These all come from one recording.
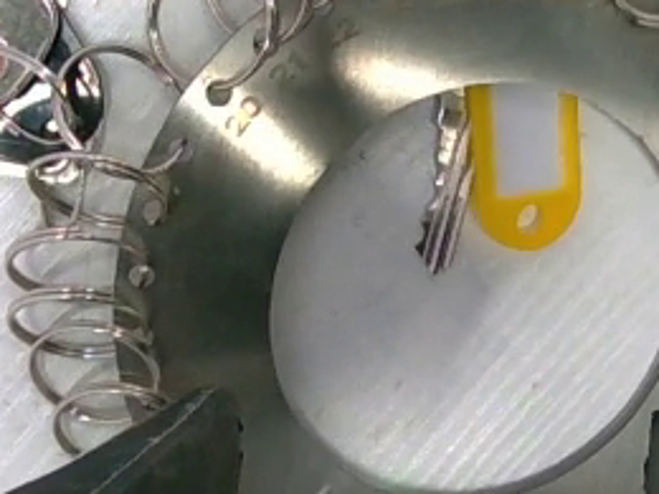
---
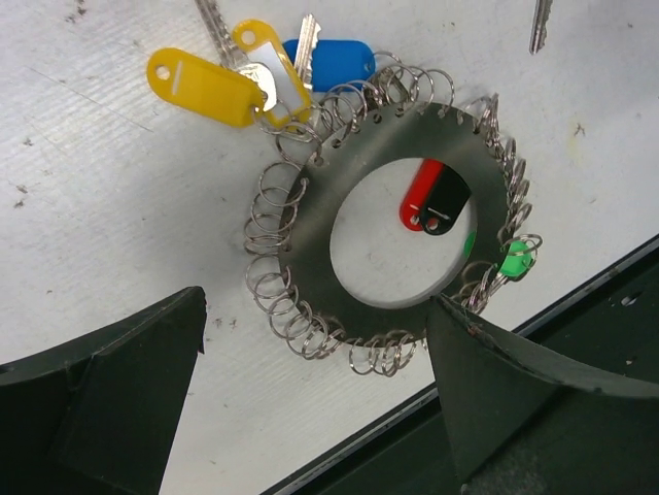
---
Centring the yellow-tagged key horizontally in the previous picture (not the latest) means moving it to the left.
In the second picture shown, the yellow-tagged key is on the left.
